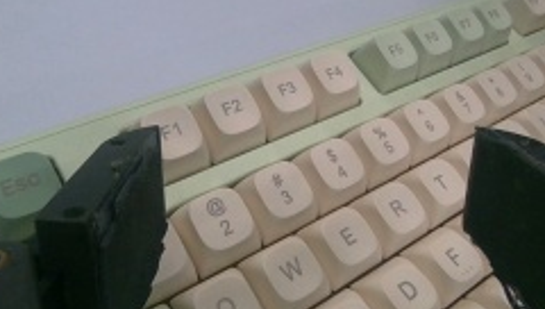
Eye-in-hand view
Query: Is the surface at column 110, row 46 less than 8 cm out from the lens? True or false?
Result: false
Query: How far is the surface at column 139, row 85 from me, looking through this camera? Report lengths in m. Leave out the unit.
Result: 0.185
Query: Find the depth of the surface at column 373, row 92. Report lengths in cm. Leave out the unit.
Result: 16.8
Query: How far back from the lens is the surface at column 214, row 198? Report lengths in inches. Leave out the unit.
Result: 4.8
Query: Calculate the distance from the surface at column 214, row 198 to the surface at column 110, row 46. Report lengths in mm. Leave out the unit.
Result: 102
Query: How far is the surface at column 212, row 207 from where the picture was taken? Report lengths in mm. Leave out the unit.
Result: 120
